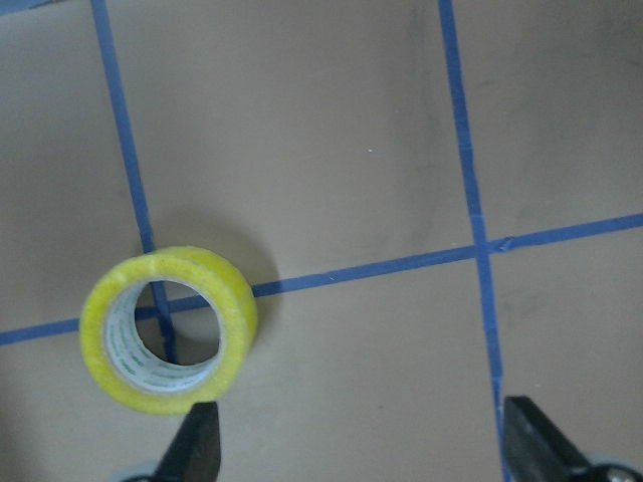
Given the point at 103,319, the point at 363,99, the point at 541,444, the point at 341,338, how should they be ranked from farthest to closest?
the point at 341,338, the point at 363,99, the point at 103,319, the point at 541,444

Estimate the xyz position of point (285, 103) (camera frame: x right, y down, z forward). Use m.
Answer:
(-0.027, -0.099, 0.336)

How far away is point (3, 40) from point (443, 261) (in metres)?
0.355

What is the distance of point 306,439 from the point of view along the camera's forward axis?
0.369 m

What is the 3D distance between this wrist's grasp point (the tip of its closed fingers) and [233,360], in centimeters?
16.5

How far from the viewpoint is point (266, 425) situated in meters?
0.367

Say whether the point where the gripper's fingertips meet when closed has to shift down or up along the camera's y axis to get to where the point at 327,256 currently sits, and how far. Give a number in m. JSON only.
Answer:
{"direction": "up", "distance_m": 0.046}

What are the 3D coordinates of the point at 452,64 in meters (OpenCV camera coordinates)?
(0.092, -0.126, 0.333)

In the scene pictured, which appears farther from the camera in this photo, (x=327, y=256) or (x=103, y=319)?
(x=327, y=256)

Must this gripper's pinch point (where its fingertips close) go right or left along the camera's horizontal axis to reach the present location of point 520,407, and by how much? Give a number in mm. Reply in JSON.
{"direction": "right", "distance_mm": 45}

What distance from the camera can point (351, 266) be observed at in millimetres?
351

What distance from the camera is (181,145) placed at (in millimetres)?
339

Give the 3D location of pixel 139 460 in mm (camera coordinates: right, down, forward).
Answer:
(-147, 175, 371)

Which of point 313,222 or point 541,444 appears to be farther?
point 313,222

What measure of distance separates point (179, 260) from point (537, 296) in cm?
26.2

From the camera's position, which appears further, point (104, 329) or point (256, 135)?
point (256, 135)

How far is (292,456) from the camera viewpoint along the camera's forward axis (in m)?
0.370

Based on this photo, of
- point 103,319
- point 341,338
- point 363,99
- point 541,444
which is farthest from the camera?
point 341,338

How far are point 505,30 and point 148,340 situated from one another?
13.72 inches

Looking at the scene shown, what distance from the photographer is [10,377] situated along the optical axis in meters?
0.360

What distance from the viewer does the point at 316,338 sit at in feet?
1.176

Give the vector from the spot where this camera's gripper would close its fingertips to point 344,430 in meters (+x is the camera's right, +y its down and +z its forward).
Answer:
(0.004, 0.091, 0.208)

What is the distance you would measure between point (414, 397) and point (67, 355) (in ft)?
0.886

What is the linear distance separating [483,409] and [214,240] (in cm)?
24.6

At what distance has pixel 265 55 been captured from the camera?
1.087 ft

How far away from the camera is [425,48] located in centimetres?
33.2

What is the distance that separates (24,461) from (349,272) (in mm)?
300
